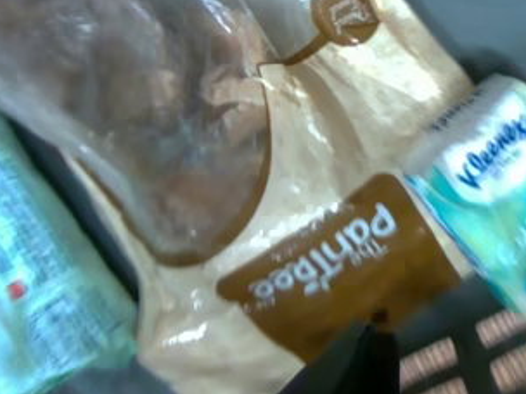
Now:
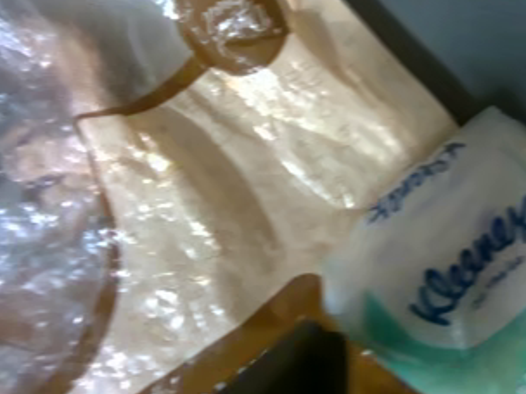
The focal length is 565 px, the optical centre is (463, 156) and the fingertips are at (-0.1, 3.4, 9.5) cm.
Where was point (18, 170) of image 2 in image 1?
[213, 97]
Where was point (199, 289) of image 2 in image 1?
[320, 177]
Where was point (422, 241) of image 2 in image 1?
[465, 137]
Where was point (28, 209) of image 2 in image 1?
[216, 123]
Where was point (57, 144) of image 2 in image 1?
[238, 82]
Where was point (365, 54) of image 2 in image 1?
[421, 38]
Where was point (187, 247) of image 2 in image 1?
[313, 150]
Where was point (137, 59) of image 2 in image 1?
[288, 34]
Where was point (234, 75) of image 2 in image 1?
[343, 46]
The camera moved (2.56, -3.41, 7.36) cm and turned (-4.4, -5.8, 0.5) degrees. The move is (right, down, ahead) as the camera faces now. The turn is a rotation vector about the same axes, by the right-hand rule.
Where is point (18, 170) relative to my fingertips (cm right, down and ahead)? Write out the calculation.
In image 1: (213, 97)
Lens distortion: small
Corrected for the turn = (213, 97) rotated by (4.4, 5.8, -0.5) degrees = (276, 58)
Parallax in x = 276 - 18 = 258 px
Pixels from centre = 276 - 463 = -187 px
Depth = (focal length * move right - pixels from centre * move ahead) / parallax = (565 * 2.56 - (-187) * 7.36) / 258 = (1446.4 - (-1376.32)) / 258 = 2822.72 / 258 = 10.9 cm
Right of the camera = (x - centre x) * depth / focal length = (18 - 463) * 10.9 / 565 = -8.6 cm
Down from the camera = (y - centre y) * depth / focal length = (170 - 156) * 10.9 / 565 = 0.3 cm
From the fingertips = (right, down, depth) - fingertips = (-8.6, 0.3, 10.9) - (-0.1, 3.4, 9.5) = (-8.5, -3.1, 1.4) cm
Between the fingers? no
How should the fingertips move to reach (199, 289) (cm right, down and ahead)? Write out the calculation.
In image 1: (320, 177)
Lens distortion: small
Corrected for the turn = (320, 177) rotated by (4.4, 5.8, -0.5) degrees = (380, 135)
Parallax in x = 380 - 199 = 181 px
Pixels from centre = 380 - 463 = -83 px
Depth = (focal length * move right - pixels from centre * move ahead) / parallax = (565 * 2.56 - (-83) * 7.36) / 181 = (1446.4 - (-610.88)) / 181 = 2057.28 / 181 = 11.4 cm
Right of the camera = (x - centre x) * depth / focal length = (199 - 463) * 11.4 / 565 = -5.3 cm
Down from the camera = (y - centre y) * depth / focal length = (289 - 156) * 11.4 / 565 = 2.7 cm
From the fingertips = (right, down, depth) - fingertips = (-5.3, 2.7, 11.4) - (-0.1, 3.4, 9.5) = (-5.2, -0.7, 1.9) cm
Between the fingers? no
